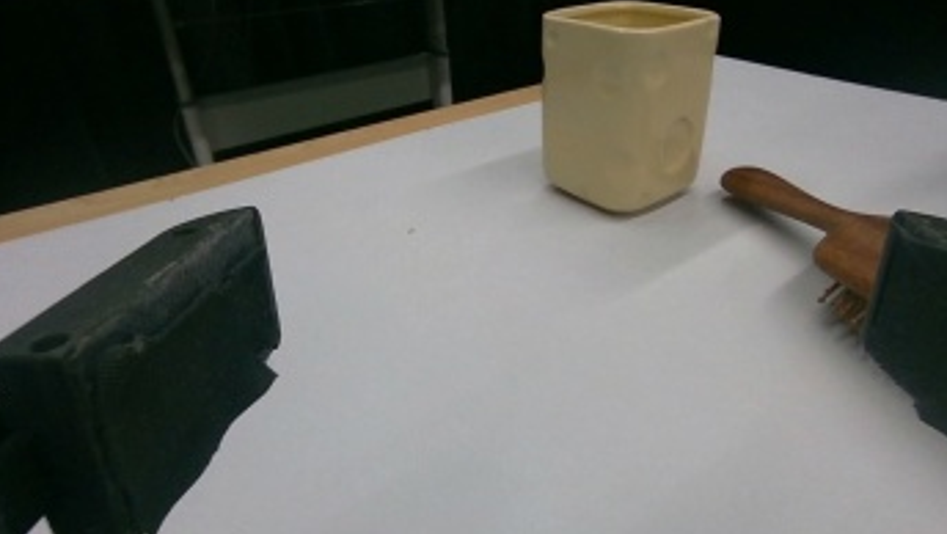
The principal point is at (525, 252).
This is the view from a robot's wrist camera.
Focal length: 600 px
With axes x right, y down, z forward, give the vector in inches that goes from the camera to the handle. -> (5.2, -1.6, 13.9)
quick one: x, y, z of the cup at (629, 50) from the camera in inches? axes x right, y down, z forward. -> (2.1, -4.1, 12.1)
